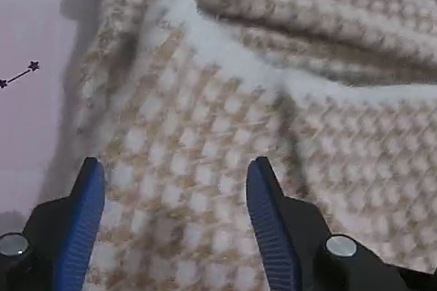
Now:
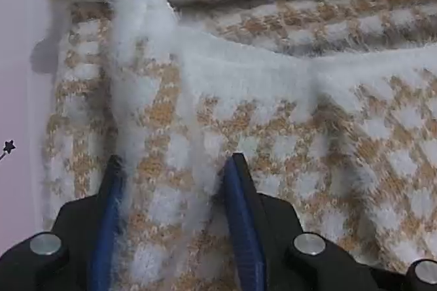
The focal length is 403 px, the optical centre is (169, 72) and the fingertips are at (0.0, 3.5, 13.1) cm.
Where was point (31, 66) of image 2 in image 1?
[60, 10]
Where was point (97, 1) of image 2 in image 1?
out of view
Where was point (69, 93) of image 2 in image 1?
[117, 38]
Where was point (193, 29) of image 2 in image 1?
[212, 24]
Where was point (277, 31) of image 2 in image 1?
[259, 47]
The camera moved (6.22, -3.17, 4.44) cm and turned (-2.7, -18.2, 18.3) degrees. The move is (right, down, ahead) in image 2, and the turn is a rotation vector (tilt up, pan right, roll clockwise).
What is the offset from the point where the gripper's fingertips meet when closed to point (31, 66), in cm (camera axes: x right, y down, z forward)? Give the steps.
Same point in image 1: (60, 10)
Lens distortion: small
Corrected for the turn = (60, 10) rotated by (2.7, 18.2, -18.3) degrees = (172, 10)
Disparity in x = 172 − 31 = 141 px
Pixels from centre = 172 − 169 = 3 px
Depth = (focal length × move right − pixels from centre × move ahead) ÷ disparity = (403 × 6.22 − 3 × 4.44) ÷ 141 = (2506.66 − 13.32) ÷ 141 = 2493.34 ÷ 141 = 17.7 cm
Right of the camera ≈ -6.3 cm
Down from the camera ≈ -0.3 cm
Offset = (right, down, depth) − fingertips = (-6.3, -0.3, 17.7) − (0.0, 3.5, 13.1) = (-6.3, -3.8, 4.6) cm
Between the fingers? no
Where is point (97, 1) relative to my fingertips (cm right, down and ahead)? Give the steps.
Same point in image 1: out of view, so can't triangulate
Depth by eye ≈ 14.5 cm
Right of the camera = (x − centre x) × depth ÷ focal length = (97 − 169) × 14.5 ÷ 403 = -2.6 cm
Down from the camera = (y − centre y) × depth ÷ focal length = (1 − 72) × 14.5 ÷ 403 = -2.6 cm
Offset = (right, down, depth) − fingertips = (-2.6, -2.6, 14.5) − (0.0, 3.5, 13.1) = (-2.6, -6.1, 1.4) cm
Between the fingers? no
